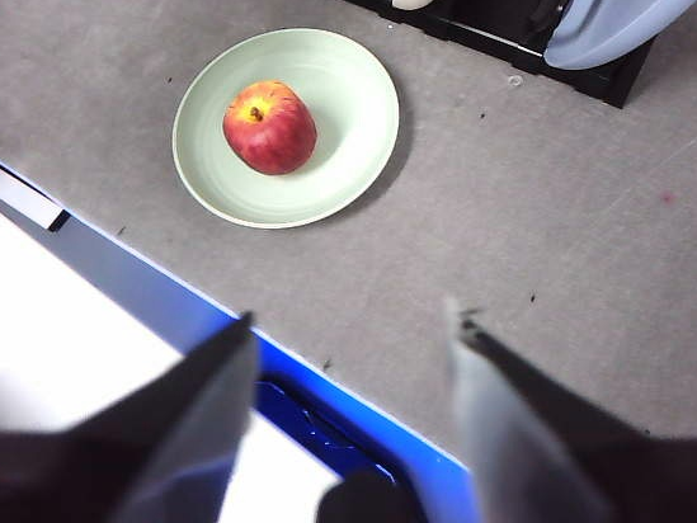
which one is shorter in length in real life, the green plate located at <347, 90> or the apple? Answer: apple
How far should the green plate located at <347, 90> move left/right, up/down and forward/back, in the camera's frame, to reach where the apple located at <271, 130> is? Use centimeters. Answer: 5.8 to the left, 4.7 down, 7.7 back
